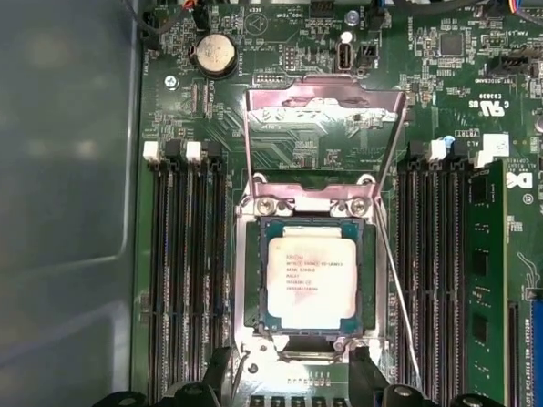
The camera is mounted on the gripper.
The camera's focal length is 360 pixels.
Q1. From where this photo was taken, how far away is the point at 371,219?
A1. Maybe 0.181 meters.

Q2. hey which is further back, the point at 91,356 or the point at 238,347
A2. The point at 238,347 is the farther one.

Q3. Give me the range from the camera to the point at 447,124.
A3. 0.187 meters.

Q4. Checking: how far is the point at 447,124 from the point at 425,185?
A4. 0.035 meters or so.

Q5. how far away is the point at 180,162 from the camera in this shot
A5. About 0.177 meters from the camera.

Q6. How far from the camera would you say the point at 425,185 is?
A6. Close to 0.180 meters.

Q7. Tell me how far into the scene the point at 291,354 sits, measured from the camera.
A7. Maybe 0.178 meters.

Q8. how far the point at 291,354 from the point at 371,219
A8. Roughly 0.078 meters.

